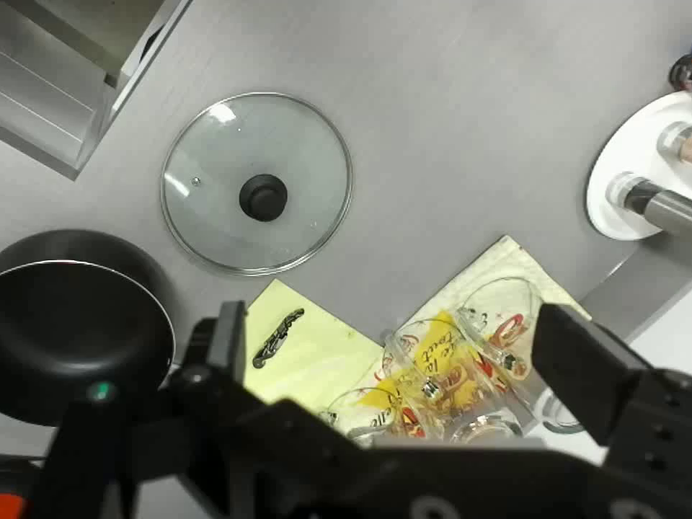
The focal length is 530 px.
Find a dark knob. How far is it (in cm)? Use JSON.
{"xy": [263, 193], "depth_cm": 62.2}
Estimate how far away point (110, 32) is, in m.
0.574
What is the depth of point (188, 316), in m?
0.753
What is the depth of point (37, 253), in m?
0.578
